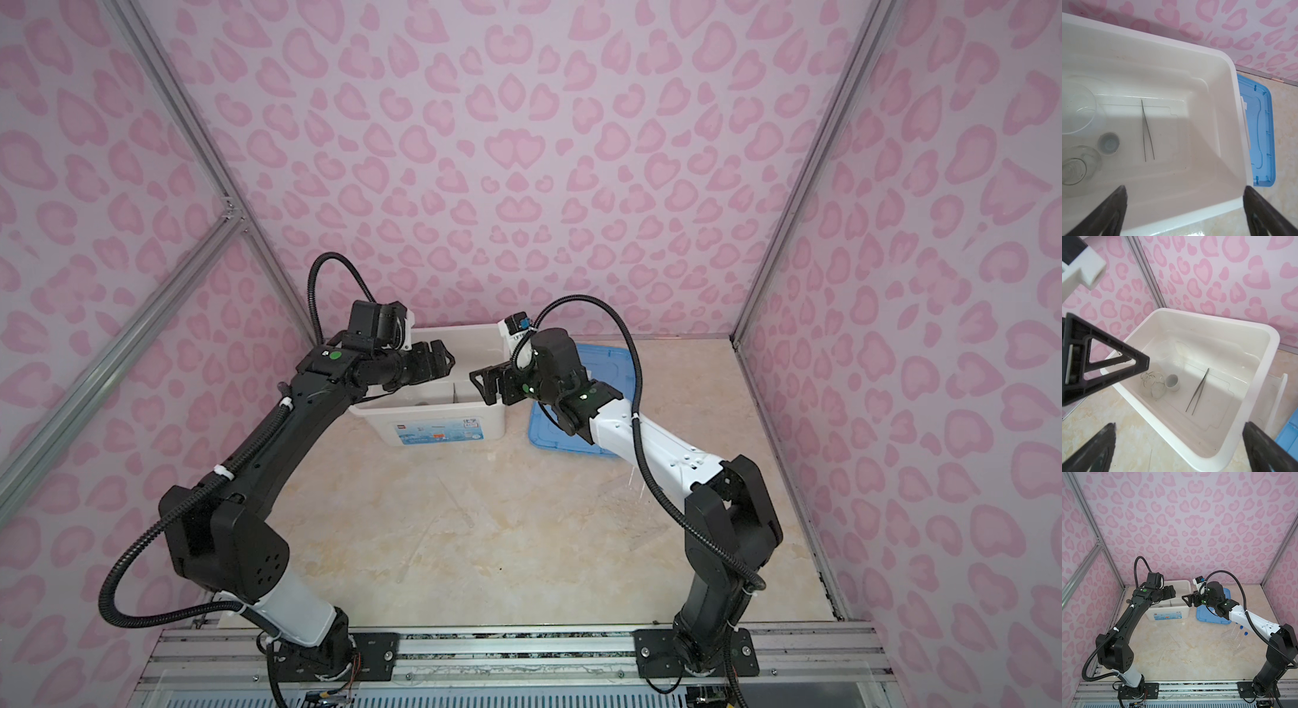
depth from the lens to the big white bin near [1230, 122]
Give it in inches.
Approximately 9.5 inches.
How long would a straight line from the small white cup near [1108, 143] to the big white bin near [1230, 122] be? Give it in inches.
Approximately 9.5 inches.
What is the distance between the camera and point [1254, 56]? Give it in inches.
Approximately 18.8 inches.
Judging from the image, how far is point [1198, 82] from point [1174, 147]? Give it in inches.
Approximately 6.4 inches.
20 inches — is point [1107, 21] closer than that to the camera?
Yep.
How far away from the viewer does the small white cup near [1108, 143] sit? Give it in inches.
Approximately 10.6 inches.
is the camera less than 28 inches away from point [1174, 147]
Yep.
